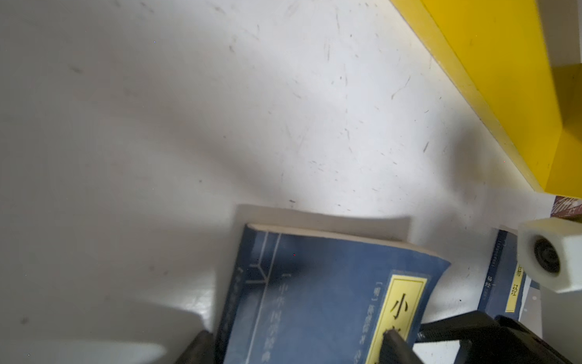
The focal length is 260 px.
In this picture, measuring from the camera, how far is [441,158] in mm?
182

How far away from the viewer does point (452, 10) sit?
13.6 centimetres

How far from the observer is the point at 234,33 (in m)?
0.08

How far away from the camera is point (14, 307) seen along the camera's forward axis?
6.3 centimetres

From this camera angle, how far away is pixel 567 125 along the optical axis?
0.41 meters

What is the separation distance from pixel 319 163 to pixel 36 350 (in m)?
0.10

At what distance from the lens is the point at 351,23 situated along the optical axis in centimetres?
10.8

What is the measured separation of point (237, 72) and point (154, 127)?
0.03m

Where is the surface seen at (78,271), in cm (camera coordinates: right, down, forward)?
(-5.5, 2.2, 6.9)

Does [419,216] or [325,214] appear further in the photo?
[419,216]

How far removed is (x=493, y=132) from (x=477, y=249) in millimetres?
123

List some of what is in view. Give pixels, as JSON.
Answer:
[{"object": "yellow label", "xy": [398, 321]}]

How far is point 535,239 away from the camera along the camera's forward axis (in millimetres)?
153

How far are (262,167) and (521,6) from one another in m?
0.24

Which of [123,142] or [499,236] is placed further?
[499,236]

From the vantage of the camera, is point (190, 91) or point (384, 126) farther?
point (384, 126)

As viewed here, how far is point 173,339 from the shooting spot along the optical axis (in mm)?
88

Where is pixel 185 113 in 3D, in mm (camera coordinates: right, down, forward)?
(-30, -18, 77)
